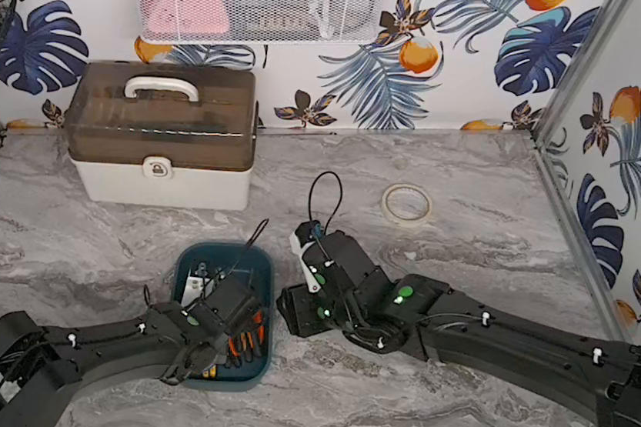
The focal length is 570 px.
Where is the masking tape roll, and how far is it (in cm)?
(421, 218), 108.9 cm
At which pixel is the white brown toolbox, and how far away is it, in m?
(178, 132), 0.939 m
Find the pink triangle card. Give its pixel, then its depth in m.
(191, 5), 0.885 m
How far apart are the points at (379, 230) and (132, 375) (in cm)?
62.5
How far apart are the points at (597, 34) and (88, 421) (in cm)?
110.0
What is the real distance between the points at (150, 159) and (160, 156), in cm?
1.9
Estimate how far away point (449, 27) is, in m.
1.07
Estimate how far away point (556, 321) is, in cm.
96.2
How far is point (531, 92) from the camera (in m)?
1.19
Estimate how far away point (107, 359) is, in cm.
53.0
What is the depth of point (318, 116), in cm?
123.8
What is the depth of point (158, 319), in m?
0.64
